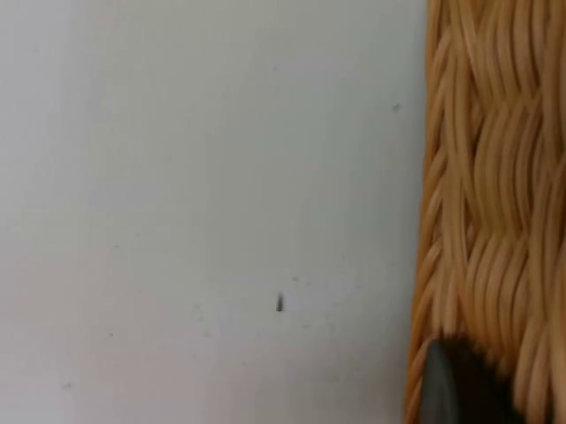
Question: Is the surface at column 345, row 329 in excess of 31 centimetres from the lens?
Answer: no

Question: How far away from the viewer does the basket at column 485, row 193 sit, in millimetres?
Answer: Estimated at 133 millimetres.

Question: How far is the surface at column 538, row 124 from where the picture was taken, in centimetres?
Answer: Roughly 12.3 centimetres.

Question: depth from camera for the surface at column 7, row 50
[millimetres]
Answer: Around 124 millimetres.

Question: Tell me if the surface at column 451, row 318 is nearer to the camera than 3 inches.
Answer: no

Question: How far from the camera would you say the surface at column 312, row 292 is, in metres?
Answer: 0.175 metres or so.

